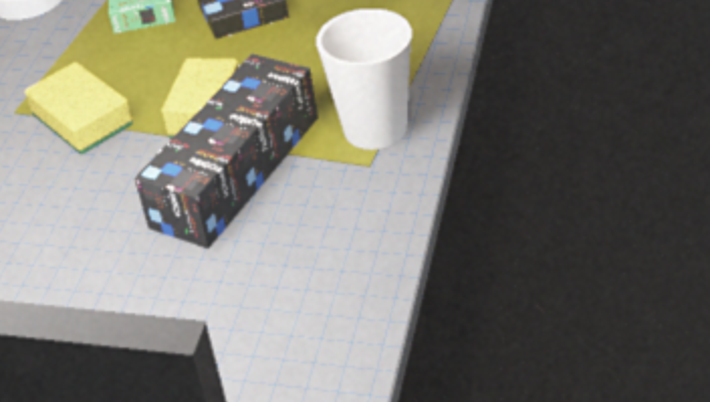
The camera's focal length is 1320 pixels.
Distance of the point at (343, 49) from the lens in m? Just the number.
1.29

The box near (226, 150) to the cup near (374, 83), how far in m? Just the number.
0.15

is the cup near (374, 83) closer than 0.6 m to the camera
Yes or no?
No.

Is the gap between the camera and the box near (226, 150) smaller than 3 m? Yes or no?
Yes.

How much deeper does the point at (600, 239) sit in the image than the point at (384, 144) in m? Just the number.
1.02

Depth check: is the point at (466, 162) in front of the point at (305, 13) from the camera's point of view? Yes or no?
No.

Roughly how far is the point at (380, 114) from the point at (466, 162) in the actual scene in m? Just the number.
1.25

What depth does the camera see the point at (380, 114) at in m? Just the number.
1.26

